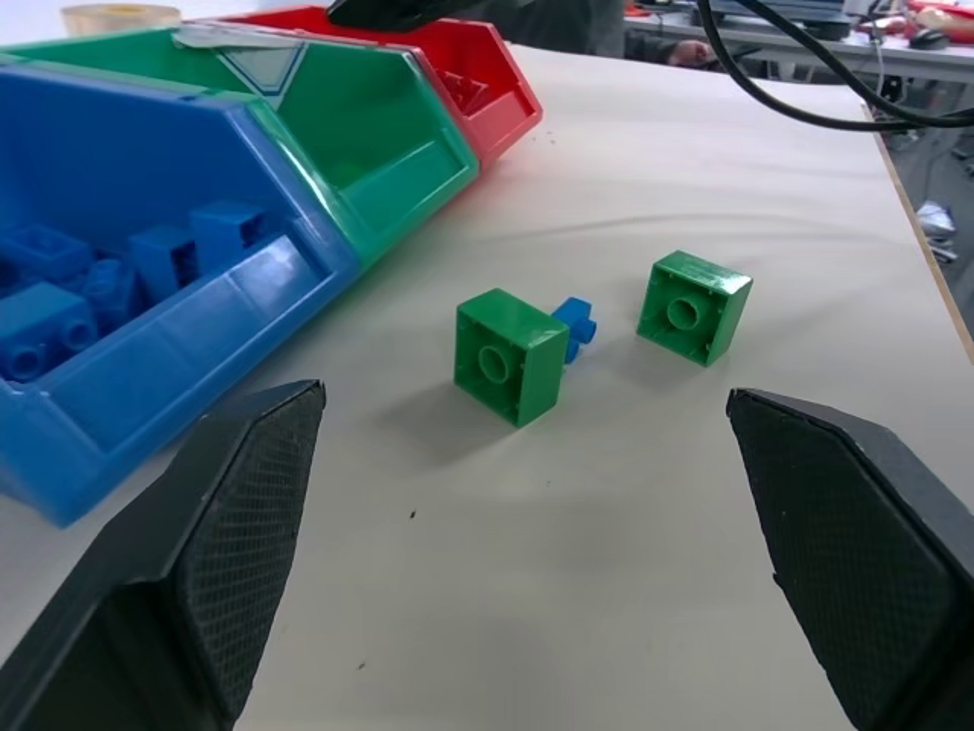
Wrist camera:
**Question:** From which side of the photo should a sideways-moving cover start so that the green block seen at x=512, y=346 stays visible longer than the blue block seen at x=229, y=227, right or left?
[A] right
[B] left
**Answer:** B

**Question:** In an unmirrored copy of the camera image, which side of the blue block seen at x=229, y=227 would the green block seen at x=512, y=346 appear on: left or right?
[A] right
[B] left
**Answer:** A

